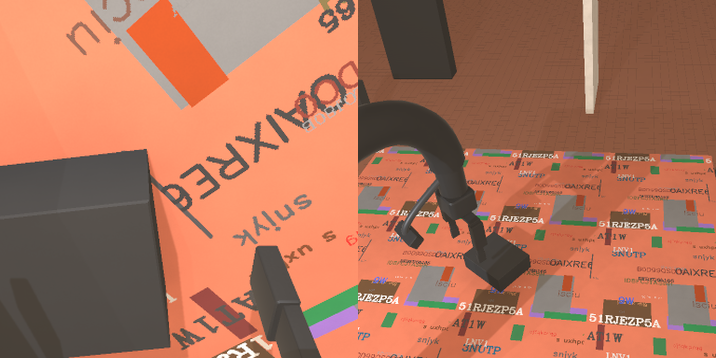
the spot at <20, 9> ↔ the box at <37, 256> distance:
9.4 centimeters.
the spot at <338, 27> to the spot at <108, 249> straight line:
12.5 centimeters.
depth reading for the box at <37, 256>:
15.9 centimeters.
